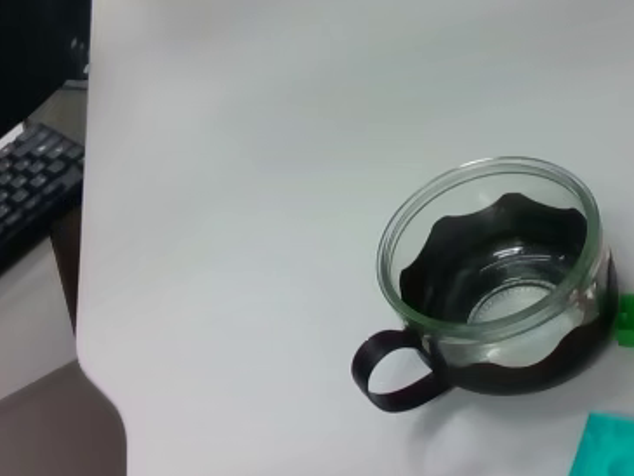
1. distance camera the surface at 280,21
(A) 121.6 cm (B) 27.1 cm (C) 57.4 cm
(C)
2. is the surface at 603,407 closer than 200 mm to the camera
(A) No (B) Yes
(A)
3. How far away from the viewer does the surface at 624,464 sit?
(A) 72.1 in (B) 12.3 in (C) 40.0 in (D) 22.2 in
(B)
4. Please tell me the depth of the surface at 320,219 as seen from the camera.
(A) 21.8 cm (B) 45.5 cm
(B)
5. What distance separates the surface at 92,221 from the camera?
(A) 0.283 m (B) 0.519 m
(B)
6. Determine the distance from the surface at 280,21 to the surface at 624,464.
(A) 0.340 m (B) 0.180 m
(A)
